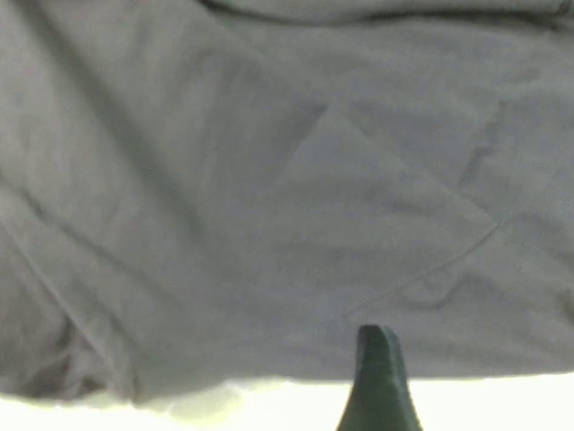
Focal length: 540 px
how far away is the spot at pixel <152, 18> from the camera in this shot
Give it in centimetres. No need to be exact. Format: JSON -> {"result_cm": 28}
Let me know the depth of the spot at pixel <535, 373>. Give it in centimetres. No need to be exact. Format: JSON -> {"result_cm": 29}
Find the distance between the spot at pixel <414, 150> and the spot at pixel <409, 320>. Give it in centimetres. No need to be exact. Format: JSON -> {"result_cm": 9}
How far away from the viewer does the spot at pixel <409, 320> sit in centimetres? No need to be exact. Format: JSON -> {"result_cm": 28}
